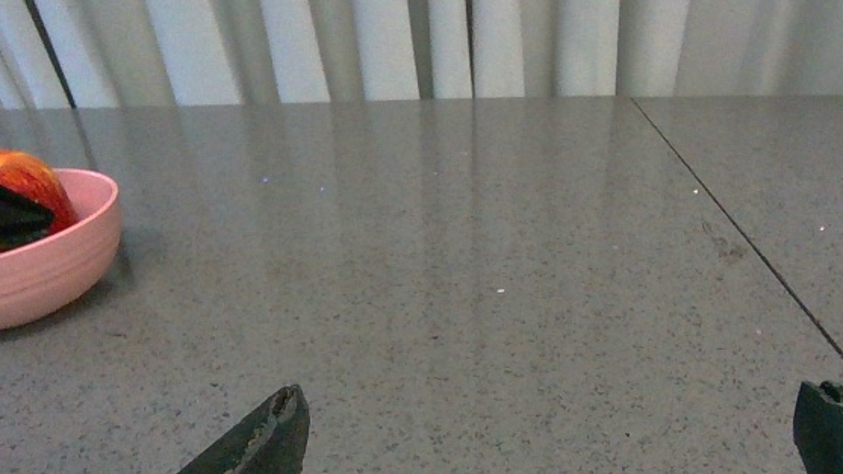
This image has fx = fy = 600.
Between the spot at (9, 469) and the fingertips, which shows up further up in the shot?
the fingertips
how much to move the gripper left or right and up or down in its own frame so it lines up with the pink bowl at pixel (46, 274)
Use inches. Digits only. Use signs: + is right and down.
(-8.9, 3.3)
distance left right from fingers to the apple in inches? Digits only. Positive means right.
-10.3
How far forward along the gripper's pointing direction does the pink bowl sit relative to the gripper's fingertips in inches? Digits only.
7.0
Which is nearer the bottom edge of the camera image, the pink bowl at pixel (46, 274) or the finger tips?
the finger tips
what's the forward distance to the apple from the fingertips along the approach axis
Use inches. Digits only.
9.2
